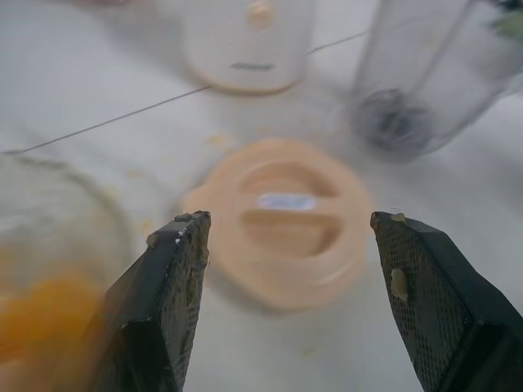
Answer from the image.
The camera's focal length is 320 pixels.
Operator: In this picture, how far from the camera is the lid at column 282, row 224? (Unit: millimeters)
Robot: 218
Operator: Which lies at the greater depth: the spot at pixel column 258, row 124 or the spot at pixel column 175, row 246?
Robot: spot at pixel column 258, row 124
Operator: The spot at pixel column 395, row 232 — depth? (Unit: millimeters)
Robot: 87
Operator: How far is the spot at pixel column 170, row 268 from where the picture was taken? (Unit: millimeters)
Robot: 66
Operator: Determine whether the spot at pixel column 493, row 291 or the spot at pixel column 292, row 206 is closer to the camera.
Robot: spot at pixel column 493, row 291
Operator: Let me know the depth of the spot at pixel column 54, row 151. (Unit: millimeters)
Robot: 246
Operator: how far is it the spot at pixel column 175, row 246 to the lid at column 282, row 224
(Unit: millimeters)
Robot: 150
